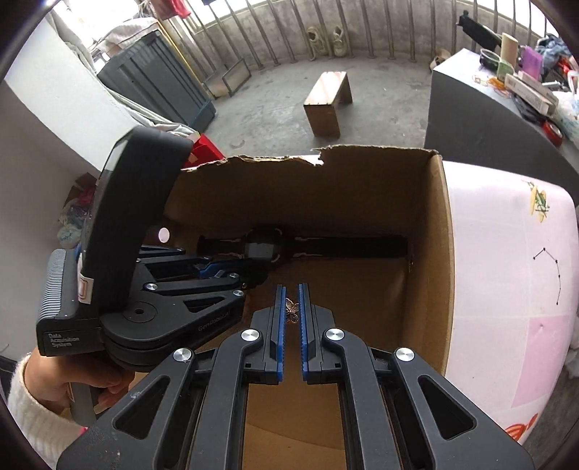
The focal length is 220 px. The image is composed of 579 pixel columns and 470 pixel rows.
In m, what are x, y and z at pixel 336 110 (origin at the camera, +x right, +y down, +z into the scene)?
(0.208, -0.630, 0.962)

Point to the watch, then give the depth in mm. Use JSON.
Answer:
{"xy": [262, 248], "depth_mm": 205}

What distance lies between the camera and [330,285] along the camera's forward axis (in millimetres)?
201

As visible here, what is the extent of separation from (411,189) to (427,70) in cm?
147.2

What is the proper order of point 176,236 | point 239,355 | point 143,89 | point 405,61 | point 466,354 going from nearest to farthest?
1. point 239,355
2. point 466,354
3. point 176,236
4. point 143,89
5. point 405,61

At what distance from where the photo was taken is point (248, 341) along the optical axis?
0.073m

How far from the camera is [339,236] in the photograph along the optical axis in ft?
0.667

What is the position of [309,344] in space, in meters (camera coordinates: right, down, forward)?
(0.006, 0.040, 0.076)

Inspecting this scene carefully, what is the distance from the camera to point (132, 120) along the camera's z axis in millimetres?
702

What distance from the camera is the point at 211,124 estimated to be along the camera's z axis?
49.20 inches

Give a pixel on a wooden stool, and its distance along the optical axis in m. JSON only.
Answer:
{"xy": [326, 103], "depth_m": 0.720}

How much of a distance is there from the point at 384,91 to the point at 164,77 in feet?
3.863

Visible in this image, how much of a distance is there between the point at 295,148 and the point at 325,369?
101.1cm

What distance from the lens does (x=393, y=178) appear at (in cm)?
12.3

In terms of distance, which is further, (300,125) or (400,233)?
(300,125)

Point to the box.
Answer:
[440,253]

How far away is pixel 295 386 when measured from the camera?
0.175 meters

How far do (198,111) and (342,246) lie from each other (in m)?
1.335

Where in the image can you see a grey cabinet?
(481,119)

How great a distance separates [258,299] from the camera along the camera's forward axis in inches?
8.56
